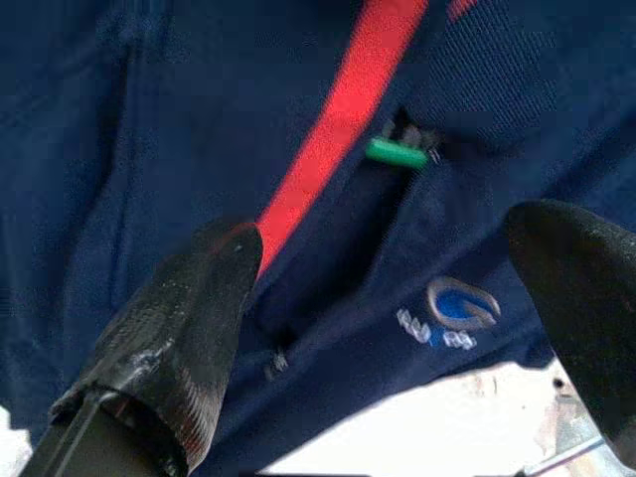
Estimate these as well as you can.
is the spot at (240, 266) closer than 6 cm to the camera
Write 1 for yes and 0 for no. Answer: 0
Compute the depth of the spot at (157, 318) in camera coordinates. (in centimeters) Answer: approx. 6.0 cm
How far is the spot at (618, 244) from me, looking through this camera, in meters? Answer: approx. 0.070 m
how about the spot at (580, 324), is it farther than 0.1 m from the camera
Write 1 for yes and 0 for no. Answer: 0
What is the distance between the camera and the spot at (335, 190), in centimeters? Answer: approx. 12.4 cm
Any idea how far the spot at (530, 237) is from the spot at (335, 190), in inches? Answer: approx. 2.2 in
